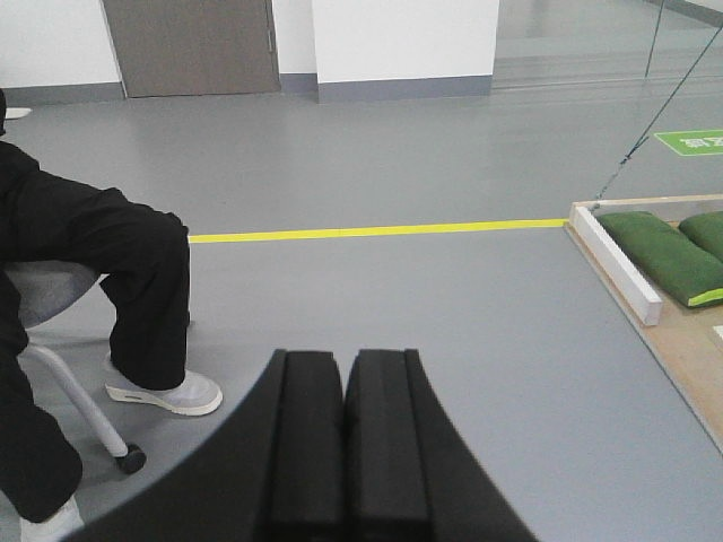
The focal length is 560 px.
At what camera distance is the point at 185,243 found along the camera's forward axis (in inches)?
40.10

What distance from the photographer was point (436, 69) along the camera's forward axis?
9.982 feet

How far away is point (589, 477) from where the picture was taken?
109.7 cm

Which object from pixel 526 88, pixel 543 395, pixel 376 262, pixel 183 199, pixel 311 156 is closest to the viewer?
pixel 543 395

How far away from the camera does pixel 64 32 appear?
3.150 metres

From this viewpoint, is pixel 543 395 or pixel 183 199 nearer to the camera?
pixel 543 395

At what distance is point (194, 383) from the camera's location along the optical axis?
1281mm

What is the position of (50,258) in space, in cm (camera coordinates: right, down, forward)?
(-55.8, 1.9, 105.1)

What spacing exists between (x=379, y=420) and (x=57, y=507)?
3.645 feet

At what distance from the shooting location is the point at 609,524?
39.94 inches

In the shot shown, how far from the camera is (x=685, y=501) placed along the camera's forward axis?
3.419ft

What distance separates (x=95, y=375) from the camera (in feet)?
4.593

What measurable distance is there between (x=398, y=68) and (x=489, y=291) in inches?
71.22

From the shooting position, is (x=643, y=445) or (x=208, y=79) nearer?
(x=643, y=445)

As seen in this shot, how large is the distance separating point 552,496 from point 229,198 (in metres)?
1.566

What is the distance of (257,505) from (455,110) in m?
2.999

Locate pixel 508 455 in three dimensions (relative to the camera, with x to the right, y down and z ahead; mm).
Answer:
(326, 424, 1147)

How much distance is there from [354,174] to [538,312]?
105.9 cm

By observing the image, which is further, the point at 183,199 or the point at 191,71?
the point at 191,71

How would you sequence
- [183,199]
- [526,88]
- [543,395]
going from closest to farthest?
[543,395], [183,199], [526,88]

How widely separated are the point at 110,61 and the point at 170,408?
262.1 cm

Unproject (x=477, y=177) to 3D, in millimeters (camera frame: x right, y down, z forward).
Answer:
(513, -281, 2240)

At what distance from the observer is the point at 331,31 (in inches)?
115.74
